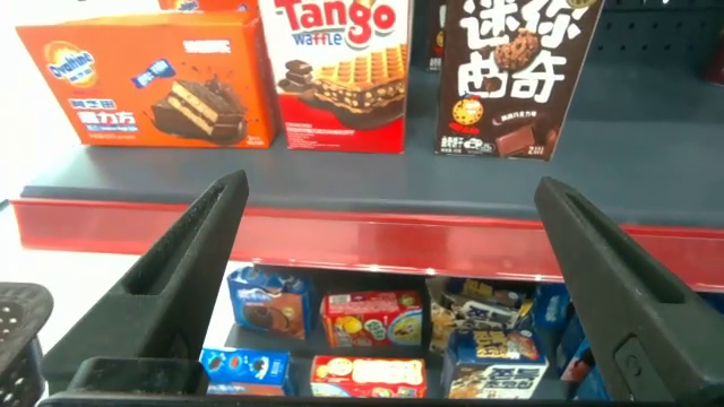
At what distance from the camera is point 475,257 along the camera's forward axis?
0.829ft

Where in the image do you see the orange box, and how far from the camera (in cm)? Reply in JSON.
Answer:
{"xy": [153, 78], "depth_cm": 28.6}

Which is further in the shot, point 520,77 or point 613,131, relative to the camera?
point 613,131

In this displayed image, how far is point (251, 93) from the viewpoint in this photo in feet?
0.93

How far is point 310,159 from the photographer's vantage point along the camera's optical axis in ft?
0.99

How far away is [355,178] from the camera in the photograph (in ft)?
0.92

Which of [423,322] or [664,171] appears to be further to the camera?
[423,322]

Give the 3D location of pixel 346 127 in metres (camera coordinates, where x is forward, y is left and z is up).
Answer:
(0.292, 0.011, 0.063)

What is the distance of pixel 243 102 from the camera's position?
0.948 feet

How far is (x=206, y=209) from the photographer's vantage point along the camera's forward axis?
0.351 feet

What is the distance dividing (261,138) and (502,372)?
1.244 ft

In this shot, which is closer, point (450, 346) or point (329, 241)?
point (329, 241)

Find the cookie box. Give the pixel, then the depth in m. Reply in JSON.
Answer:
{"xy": [515, 74], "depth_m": 0.255}

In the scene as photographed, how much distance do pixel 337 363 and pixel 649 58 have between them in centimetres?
53.9

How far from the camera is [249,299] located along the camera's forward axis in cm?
60.3

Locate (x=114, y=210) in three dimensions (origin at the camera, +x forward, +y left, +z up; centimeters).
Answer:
(27.5, 17.9, -0.2)

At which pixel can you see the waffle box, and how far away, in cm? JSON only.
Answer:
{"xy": [343, 74], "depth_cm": 26.6}

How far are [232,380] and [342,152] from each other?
1.165 feet

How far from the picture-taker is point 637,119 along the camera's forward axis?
1.137ft

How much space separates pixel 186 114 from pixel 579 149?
1.048 ft
